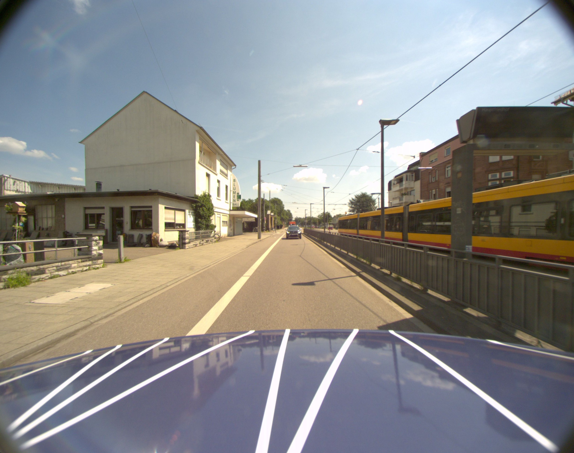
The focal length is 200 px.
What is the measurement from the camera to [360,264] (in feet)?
25.6

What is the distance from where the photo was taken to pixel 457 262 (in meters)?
3.27

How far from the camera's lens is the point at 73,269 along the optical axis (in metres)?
5.88

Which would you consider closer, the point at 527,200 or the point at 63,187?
the point at 527,200

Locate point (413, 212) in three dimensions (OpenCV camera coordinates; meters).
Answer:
(9.13, -1.16, 14.69)

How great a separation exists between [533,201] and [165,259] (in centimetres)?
1509

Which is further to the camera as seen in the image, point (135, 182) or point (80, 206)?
point (135, 182)

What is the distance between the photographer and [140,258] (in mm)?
9268

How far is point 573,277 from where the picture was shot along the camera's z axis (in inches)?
258

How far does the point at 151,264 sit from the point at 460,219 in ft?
32.8

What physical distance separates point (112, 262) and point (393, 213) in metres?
18.9

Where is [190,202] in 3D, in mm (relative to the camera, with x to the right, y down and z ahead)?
(-7770, -2100, 16079)

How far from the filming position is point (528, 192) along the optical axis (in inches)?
296

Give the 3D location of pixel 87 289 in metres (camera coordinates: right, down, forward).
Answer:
(-5.12, 1.54, 5.16)

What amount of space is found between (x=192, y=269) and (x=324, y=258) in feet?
19.2

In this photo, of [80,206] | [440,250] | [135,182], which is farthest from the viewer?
[135,182]

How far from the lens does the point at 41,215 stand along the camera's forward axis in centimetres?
1432

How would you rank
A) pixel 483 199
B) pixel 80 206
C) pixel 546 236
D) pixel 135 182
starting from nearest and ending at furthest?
pixel 546 236 → pixel 483 199 → pixel 80 206 → pixel 135 182

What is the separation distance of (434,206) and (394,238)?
5.27m

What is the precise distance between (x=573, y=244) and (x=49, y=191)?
4670cm

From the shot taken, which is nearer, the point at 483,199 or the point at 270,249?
the point at 483,199

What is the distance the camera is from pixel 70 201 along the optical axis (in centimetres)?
1354

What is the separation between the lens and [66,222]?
13.6m
